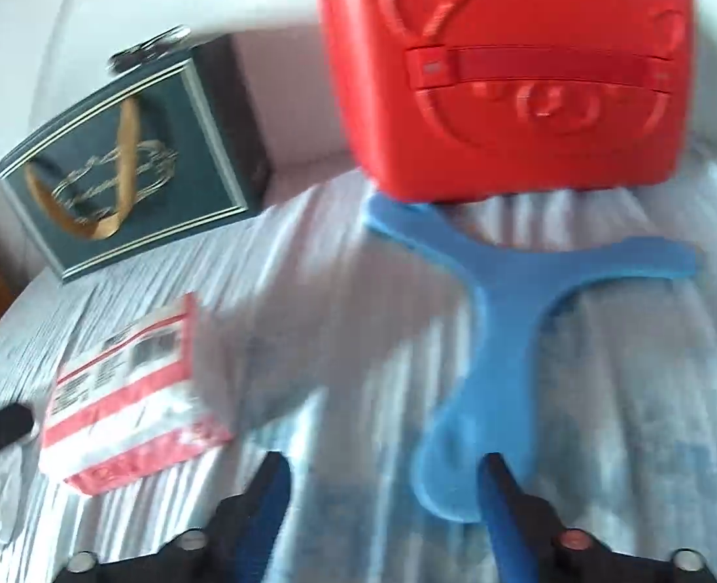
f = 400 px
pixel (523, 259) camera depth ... 9 in
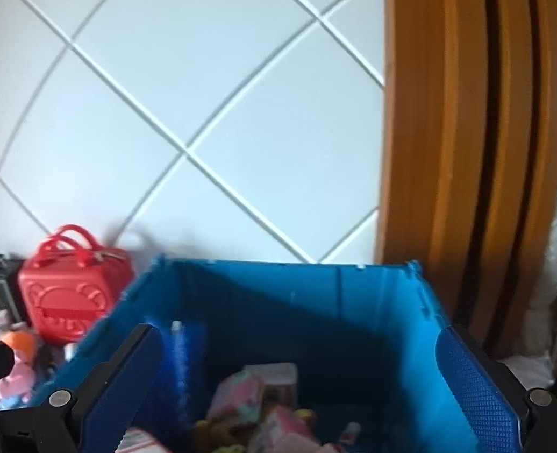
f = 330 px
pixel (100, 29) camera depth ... 23 in
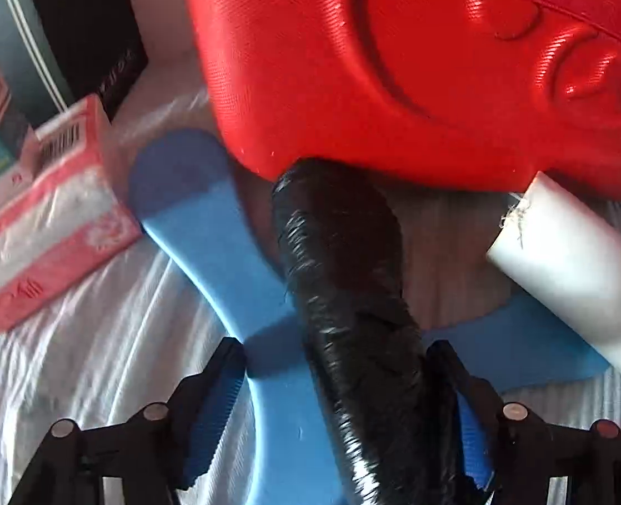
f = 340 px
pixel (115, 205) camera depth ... 5 in
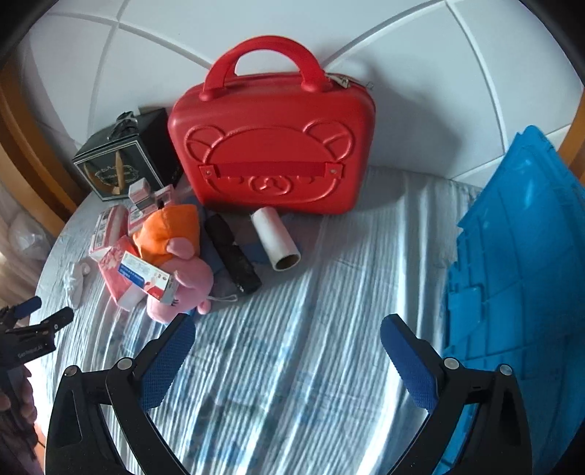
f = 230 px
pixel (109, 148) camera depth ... 13 in
